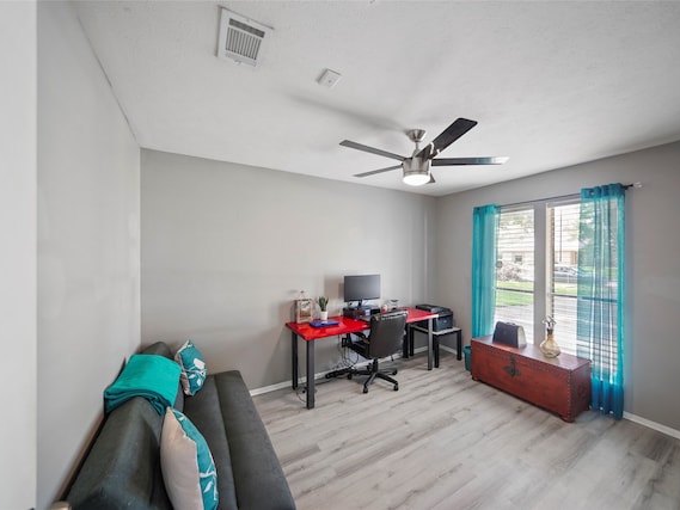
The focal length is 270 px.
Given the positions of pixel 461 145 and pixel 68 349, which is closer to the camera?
pixel 68 349

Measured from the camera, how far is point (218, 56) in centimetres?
135

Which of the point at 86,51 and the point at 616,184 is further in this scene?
the point at 616,184

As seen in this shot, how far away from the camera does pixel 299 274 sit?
128 inches

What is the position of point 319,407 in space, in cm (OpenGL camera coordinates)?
(-19, -151, -271)

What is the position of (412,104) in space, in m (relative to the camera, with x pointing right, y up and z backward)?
(0.47, 0.95, -1.72)

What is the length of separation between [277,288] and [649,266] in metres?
3.54

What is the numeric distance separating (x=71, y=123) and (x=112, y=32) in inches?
19.0

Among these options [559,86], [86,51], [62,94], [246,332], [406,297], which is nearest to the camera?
[62,94]

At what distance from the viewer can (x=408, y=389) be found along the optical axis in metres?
3.05

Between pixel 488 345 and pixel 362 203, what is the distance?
7.59 feet

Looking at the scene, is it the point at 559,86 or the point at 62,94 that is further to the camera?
the point at 559,86

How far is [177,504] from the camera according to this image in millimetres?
1114

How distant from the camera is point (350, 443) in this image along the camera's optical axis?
220cm

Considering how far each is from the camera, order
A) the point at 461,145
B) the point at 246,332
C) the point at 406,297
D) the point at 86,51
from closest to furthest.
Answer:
the point at 86,51
the point at 461,145
the point at 246,332
the point at 406,297

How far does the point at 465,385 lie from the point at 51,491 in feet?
11.0

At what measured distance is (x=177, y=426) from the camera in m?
1.22

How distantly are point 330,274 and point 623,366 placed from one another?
9.96 ft

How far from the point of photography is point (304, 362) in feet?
10.7

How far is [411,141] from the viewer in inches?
87.4

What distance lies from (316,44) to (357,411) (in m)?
2.85

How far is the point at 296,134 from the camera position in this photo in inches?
85.6

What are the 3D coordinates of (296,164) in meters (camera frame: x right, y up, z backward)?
(-0.44, 0.95, -2.89)
